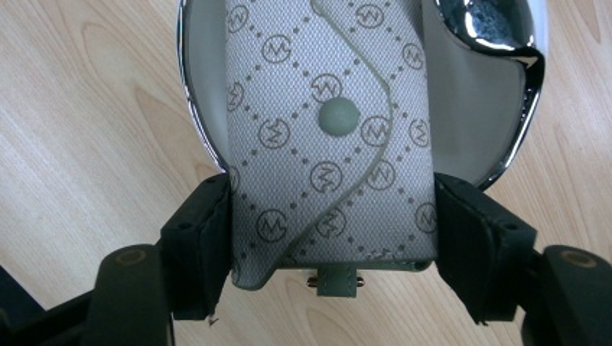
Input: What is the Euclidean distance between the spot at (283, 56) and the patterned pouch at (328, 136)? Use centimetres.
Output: ~2.4 centimetres
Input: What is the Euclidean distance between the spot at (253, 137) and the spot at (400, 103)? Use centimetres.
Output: ~4.1 centimetres
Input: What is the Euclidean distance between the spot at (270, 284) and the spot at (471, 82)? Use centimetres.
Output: ~17.1 centimetres
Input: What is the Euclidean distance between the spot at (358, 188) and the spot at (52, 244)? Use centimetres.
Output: ~20.3 centimetres
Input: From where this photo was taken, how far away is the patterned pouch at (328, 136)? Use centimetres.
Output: The depth is 8.3 centimetres.
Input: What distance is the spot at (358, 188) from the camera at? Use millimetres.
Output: I'd estimate 83 millimetres.
